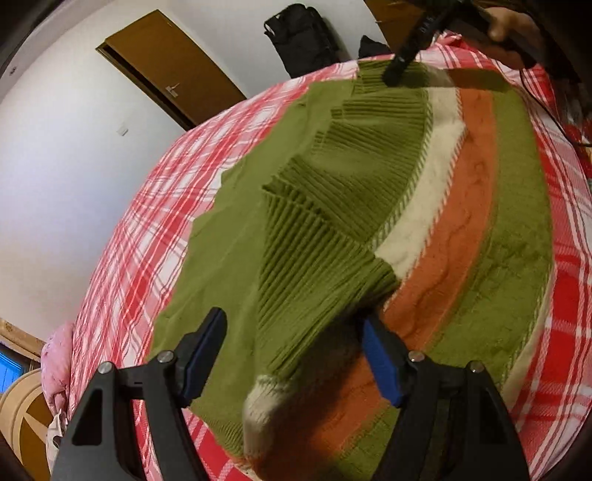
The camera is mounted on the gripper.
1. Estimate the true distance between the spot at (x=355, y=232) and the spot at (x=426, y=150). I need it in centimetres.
8.9 cm.
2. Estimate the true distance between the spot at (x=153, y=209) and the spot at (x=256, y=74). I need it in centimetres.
231.3 cm.
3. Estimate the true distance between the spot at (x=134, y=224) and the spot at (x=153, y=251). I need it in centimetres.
36.1 cm.
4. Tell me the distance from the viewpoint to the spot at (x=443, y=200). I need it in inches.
4.3 in.
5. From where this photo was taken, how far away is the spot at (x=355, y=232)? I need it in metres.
0.138 m.
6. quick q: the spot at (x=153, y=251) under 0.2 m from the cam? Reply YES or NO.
NO.
